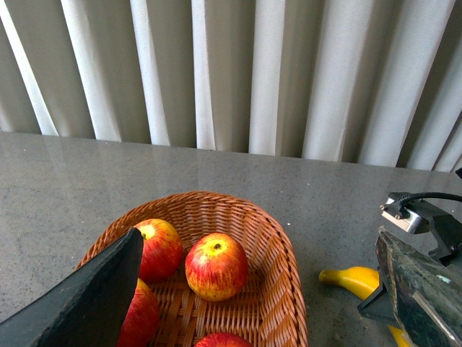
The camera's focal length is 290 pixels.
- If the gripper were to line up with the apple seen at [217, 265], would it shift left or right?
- left
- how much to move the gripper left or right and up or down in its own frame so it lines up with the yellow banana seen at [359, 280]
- right 5.8 in, then down 8.3 in
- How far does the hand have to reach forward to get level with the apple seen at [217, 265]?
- roughly 5.1 in
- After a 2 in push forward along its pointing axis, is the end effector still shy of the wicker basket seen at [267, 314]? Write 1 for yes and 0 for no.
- 1
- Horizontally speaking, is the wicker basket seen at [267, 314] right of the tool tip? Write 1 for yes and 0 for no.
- 1
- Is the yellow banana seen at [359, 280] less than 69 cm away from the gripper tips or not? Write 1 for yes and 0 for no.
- 1
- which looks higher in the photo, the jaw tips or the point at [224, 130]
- the point at [224, 130]
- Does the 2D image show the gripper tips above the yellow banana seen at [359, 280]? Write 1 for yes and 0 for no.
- 1
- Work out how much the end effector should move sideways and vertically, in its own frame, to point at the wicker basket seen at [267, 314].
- right 1.2 in, then down 8.0 in
